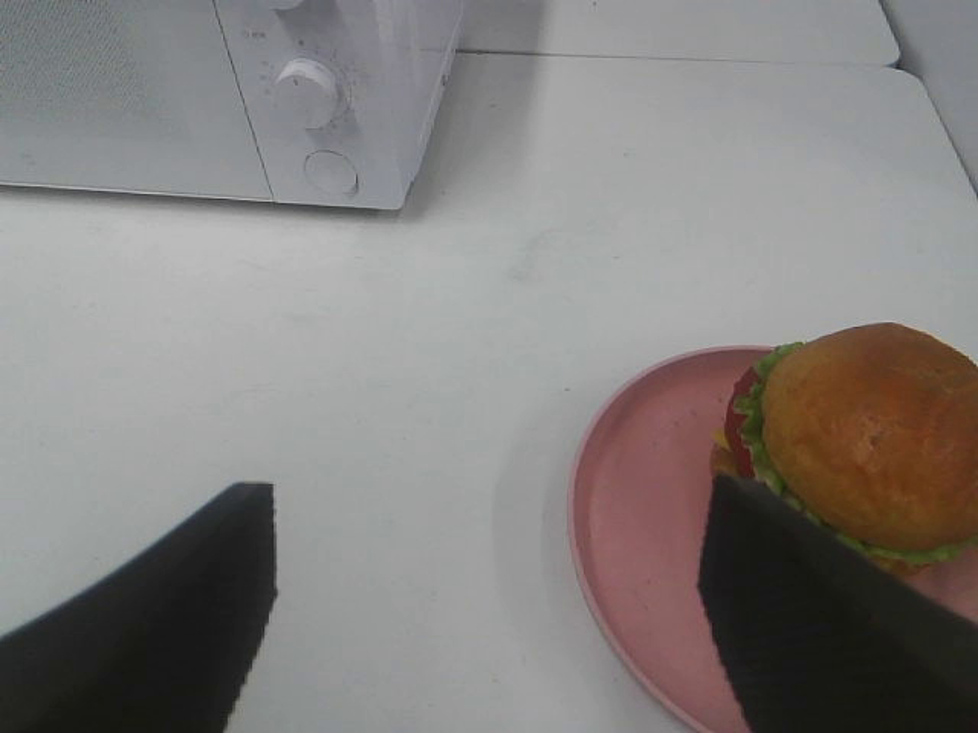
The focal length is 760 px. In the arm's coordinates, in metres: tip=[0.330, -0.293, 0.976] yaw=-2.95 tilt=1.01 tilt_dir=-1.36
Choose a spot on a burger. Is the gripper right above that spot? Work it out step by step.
Burger: at (861, 434)
Going straight down, the gripper lands: below the image
Gap right in the image ≈ 0.151 m
Gap up in the image ≈ 0.107 m
Image right, in the arm's axes = (cos(yaw), sin(yaw)) = (cos(-2.95), sin(-2.95)) = (-0.982, -0.190)
Image up, in the arm's axes = (-sin(yaw), cos(yaw)) = (0.190, -0.982)
Move = gap right × image right + gap up × image up = 0.151 × (-0.982, -0.190) + 0.107 × (0.190, -0.982) = (-0.128, -0.134) m
Target = tip + move = (0.330, -0.293) + (-0.128, -0.134) = (0.202, -0.427) m
Distance to move = √((-0.128)² + (-0.134)²) = 0.185 m
Lined up (within 0.02 m)? 0.185 ≥ 0.02, so no
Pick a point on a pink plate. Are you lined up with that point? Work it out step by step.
Pink plate: at (651, 503)
Going straight down, the gripper lands: below the image
Gap right in the image ≈ 0.085 m
Gap up in the image ≈ 0.122 m
Image right, in the arm's axes = (cos(yaw), sin(yaw)) = (cos(-2.95), sin(-2.95)) = (-0.982, -0.190)
Image up, in the arm's axes = (-sin(yaw), cos(yaw)) = (0.190, -0.982)
Move = gap right × image right + gap up × image up = 0.085 × (-0.982, -0.190) + 0.122 × (0.190, -0.982) = (-0.060, -0.136) m
Target = tip + move = (0.330, -0.293) + (-0.060, -0.136) = (0.270, -0.429) m
Distance to move = √((-0.060)² + (-0.136)²) = 0.149 m
Lined up (within 0.02 m)? 0.149 ≥ 0.02, so no
